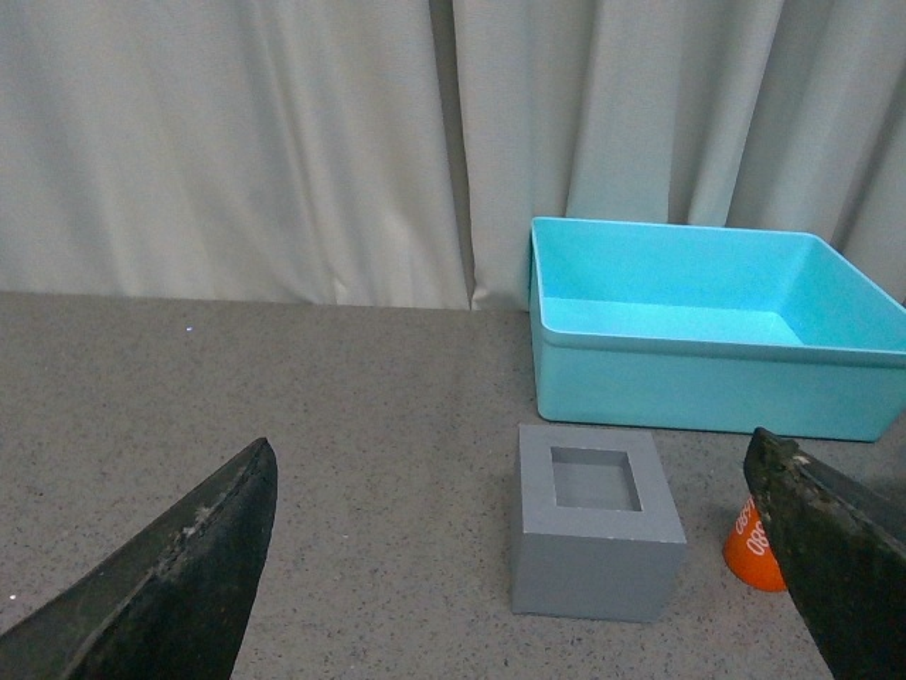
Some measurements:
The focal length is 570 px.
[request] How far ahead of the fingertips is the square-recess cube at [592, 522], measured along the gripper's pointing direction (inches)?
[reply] 6 in forward.
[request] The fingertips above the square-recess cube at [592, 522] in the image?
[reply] Yes.
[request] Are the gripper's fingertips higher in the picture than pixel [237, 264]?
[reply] No.
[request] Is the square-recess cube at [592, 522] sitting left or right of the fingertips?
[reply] I'd say right.
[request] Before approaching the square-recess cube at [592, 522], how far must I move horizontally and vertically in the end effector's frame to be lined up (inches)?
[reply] It's 3 in right and 7 in down.
